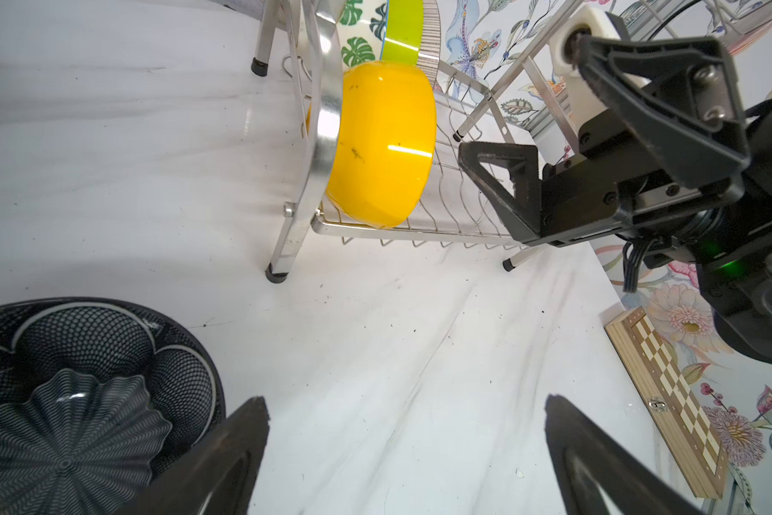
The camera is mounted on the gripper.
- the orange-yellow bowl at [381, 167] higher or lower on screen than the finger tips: higher
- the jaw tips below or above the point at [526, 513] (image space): above
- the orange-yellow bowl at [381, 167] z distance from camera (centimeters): 19
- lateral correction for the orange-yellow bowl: left
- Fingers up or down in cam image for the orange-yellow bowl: up
